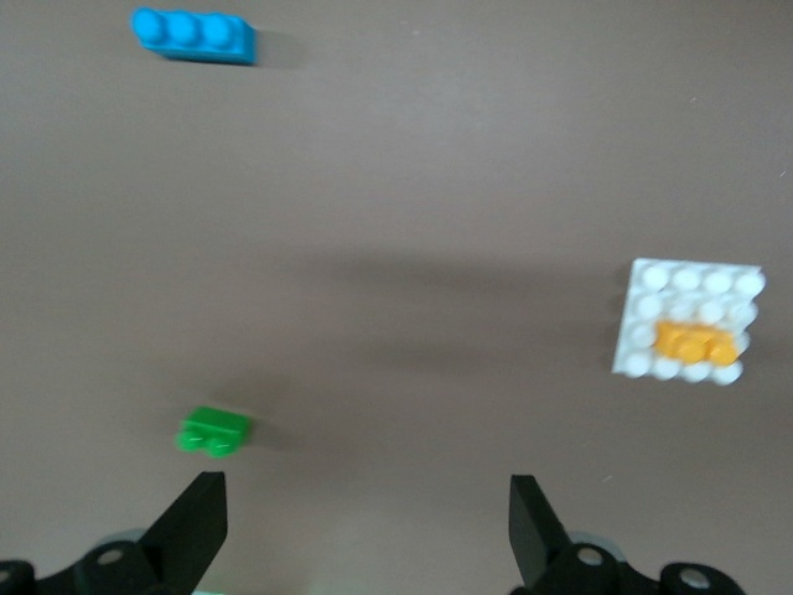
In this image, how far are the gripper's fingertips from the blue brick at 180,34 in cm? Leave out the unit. 43.5
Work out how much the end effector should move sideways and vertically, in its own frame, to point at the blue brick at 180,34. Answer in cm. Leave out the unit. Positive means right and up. -18.5, 27.6
